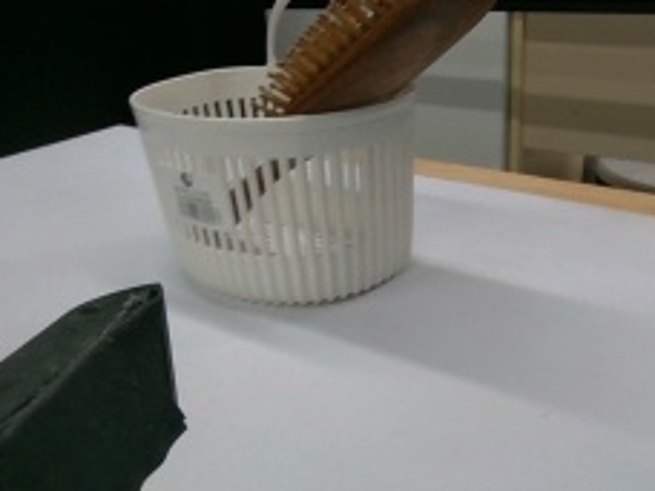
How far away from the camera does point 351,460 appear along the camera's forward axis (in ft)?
0.731

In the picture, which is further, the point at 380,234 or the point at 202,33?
the point at 202,33

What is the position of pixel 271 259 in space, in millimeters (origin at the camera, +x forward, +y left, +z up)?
(316, 26, -7)

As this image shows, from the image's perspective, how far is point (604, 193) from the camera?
0.492 m

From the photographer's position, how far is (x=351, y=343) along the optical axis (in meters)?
0.294

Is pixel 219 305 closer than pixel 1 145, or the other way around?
pixel 219 305

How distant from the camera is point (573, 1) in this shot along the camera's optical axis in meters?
1.041

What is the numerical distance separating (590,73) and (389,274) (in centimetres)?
122.9

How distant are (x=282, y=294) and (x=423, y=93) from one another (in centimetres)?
138.1

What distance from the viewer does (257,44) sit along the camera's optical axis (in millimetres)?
1607

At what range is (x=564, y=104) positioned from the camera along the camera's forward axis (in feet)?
4.659

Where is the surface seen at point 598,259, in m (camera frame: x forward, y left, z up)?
(0.344, -0.157, -0.008)

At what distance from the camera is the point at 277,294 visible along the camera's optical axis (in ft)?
1.066

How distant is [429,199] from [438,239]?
7.1cm

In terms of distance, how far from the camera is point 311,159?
292 millimetres

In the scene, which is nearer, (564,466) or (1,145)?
(564,466)

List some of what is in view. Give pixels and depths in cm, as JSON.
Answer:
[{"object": "basket", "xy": [282, 211], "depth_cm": 30.4}]

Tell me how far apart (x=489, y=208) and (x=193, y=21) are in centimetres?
134.7
